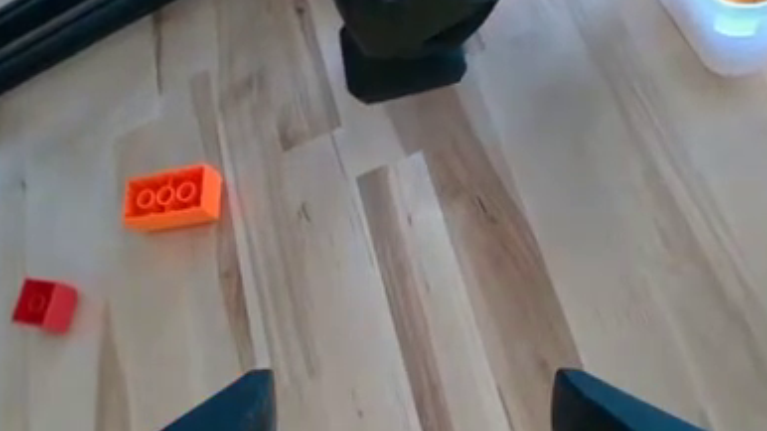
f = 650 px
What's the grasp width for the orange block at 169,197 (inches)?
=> My estimate is 1.5 inches.
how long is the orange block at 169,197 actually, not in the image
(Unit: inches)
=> 2.7 inches end to end.
